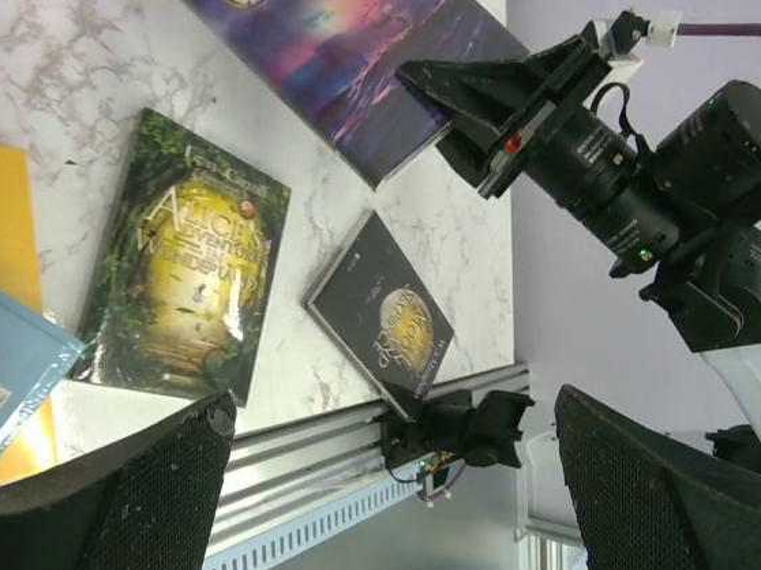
If you index the photo as a matrix with rows counted from the top, does the purple book near <330, 55> sit in a later row than the green leafy-cover book near <176, 310>?
=> No.
A sideways reach starts at the green leafy-cover book near <176, 310> and ends at the purple book near <330, 55>. Which image direction is that, right or left?
=> Right.
If this picture were projected onto a translucent screen, which side would the green leafy-cover book near <176, 310> be on for someone watching from behind it: right or left?
=> Right.
Suppose the picture is drawn on a screen starting at its bottom row. Which shows up first, the purple book near <330, 55> or the green leafy-cover book near <176, 310>?
=> The green leafy-cover book.
